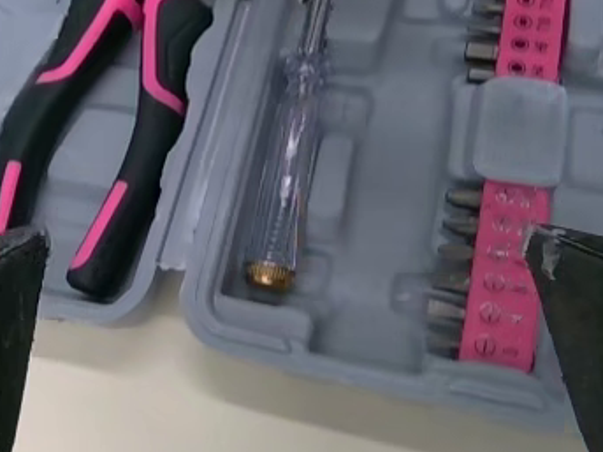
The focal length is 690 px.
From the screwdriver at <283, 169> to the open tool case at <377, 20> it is 5.5 cm.
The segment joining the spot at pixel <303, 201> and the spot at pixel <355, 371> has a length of 5.0 cm.
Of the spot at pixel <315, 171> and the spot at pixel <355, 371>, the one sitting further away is the spot at pixel <315, 171>.
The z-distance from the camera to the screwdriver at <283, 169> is 19.4 cm.
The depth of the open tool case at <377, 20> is 20.7 cm.
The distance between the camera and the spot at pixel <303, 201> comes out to 19.2 cm.
